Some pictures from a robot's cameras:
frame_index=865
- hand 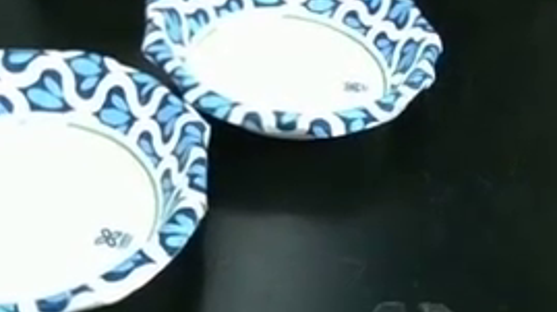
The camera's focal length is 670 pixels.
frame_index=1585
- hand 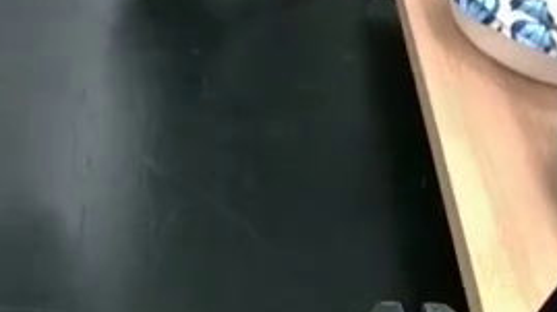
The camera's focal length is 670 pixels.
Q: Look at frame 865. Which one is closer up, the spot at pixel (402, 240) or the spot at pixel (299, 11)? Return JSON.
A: {"value": "spot at pixel (402, 240)"}
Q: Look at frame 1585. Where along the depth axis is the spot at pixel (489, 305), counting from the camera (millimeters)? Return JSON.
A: {"value_mm": 275}
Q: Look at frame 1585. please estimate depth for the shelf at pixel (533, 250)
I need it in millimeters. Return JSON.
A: {"value_mm": 305}
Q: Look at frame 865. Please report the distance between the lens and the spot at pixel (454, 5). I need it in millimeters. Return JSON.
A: {"value_mm": 558}
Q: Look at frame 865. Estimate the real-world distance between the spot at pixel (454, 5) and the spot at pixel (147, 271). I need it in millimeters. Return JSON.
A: {"value_mm": 381}
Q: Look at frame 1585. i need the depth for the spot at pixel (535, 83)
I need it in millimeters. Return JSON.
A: {"value_mm": 420}
